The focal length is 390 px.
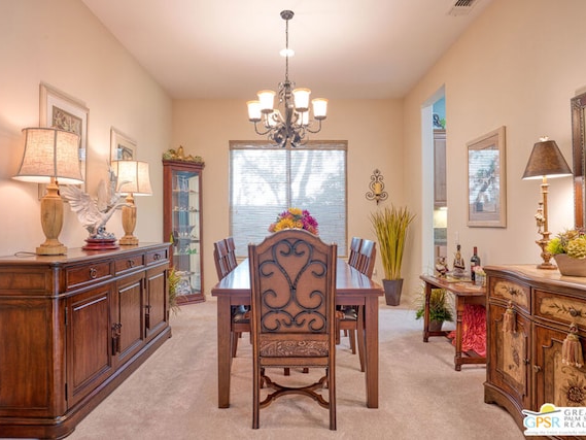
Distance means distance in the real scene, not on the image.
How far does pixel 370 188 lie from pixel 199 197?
253 cm

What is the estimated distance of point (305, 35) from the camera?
3856mm

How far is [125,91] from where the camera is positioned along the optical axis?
4.12 meters

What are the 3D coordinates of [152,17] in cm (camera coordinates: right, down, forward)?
(-125, -181, 348)

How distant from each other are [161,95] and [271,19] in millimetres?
2387

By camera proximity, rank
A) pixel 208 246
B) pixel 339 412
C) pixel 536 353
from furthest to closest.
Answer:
1. pixel 208 246
2. pixel 339 412
3. pixel 536 353

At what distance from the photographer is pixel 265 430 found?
2139 mm

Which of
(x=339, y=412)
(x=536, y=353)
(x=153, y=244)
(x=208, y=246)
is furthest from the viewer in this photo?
(x=208, y=246)

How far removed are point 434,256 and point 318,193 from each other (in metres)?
1.85

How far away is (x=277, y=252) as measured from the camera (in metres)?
2.11

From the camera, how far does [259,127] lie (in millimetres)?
5946

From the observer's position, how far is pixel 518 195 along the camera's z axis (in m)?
2.99

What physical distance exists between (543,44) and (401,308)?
3449mm

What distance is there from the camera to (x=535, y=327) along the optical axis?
6.53 feet

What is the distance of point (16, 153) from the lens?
2.41 meters

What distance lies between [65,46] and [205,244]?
3343 millimetres

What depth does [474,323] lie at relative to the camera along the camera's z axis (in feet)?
10.9

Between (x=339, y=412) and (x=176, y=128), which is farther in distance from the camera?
(x=176, y=128)

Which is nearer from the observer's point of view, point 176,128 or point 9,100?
point 9,100

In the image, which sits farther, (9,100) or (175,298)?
(175,298)

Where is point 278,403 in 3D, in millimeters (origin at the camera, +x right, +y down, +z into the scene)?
(-91, 1148, 2458)

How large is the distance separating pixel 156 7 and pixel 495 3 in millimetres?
2840

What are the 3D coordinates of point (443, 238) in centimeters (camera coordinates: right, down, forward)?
(229, 28, 601)
